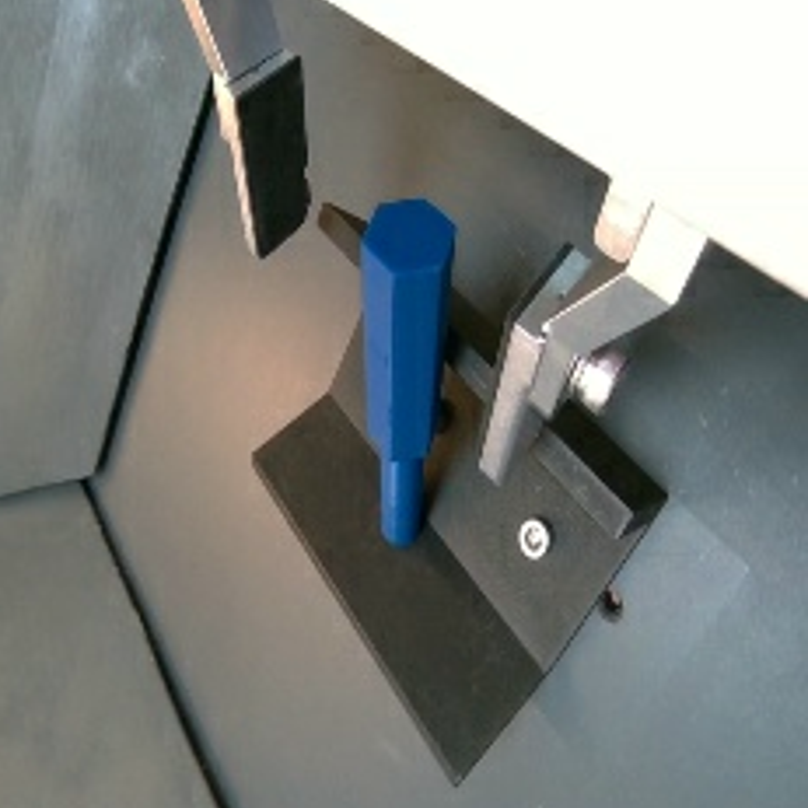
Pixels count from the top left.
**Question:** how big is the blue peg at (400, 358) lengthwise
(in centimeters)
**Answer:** ~9.8 centimeters.

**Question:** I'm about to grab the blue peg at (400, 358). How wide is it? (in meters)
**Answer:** ~0.020 meters.

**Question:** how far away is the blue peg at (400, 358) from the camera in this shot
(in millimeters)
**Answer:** ~138 millimeters.

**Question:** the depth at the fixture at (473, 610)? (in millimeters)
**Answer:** ~190 millimeters.

